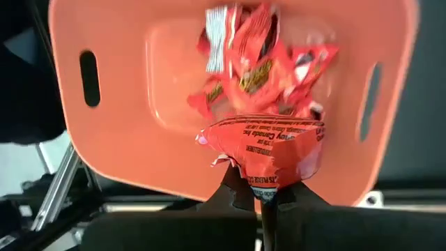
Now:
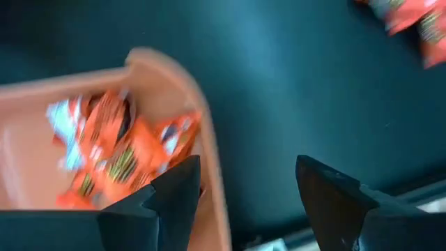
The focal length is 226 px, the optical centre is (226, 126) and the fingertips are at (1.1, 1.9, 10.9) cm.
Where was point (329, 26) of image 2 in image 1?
out of view
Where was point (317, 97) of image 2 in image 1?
out of view
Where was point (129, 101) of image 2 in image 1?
[277, 18]
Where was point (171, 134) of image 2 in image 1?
[304, 61]
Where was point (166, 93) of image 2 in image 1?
[307, 20]
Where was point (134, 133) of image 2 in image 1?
[274, 51]
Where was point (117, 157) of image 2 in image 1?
[254, 70]
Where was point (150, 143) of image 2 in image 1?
[285, 65]
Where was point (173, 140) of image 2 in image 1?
[305, 67]
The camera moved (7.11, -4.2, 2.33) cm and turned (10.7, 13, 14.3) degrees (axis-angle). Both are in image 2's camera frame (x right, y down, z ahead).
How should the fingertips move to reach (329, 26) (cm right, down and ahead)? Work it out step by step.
In image 1: out of view, so can't triangulate
Estimated depth ≈ 23.4 cm
Right of the camera ≈ 10.8 cm
Down from the camera ≈ -10.5 cm
From the fingertips = (right, down, depth) - fingertips = (10.8, -10.5, 23.4) - (1.1, 1.9, 10.9) = (9.7, -12.4, 12.5) cm
Would closing now pinch that exact spot? no
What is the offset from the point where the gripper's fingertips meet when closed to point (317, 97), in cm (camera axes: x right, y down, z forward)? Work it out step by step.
In image 1: out of view, so can't triangulate
Estimated depth ≈ 24.4 cm
Right of the camera = (x - centre x) × depth / focal length = (317 - 226) × 24.4 / 226 = 9.8 cm
Down from the camera = (y - centre y) × depth / focal length = (97 - 126) × 24.4 / 226 = -3.1 cm
From the fingertips = (right, down, depth) - fingertips = (9.8, -3.1, 24.4) - (1.1, 1.9, 10.9) = (8.7, -5.0, 13.5) cm
Would closing now pinch that exact spot? no
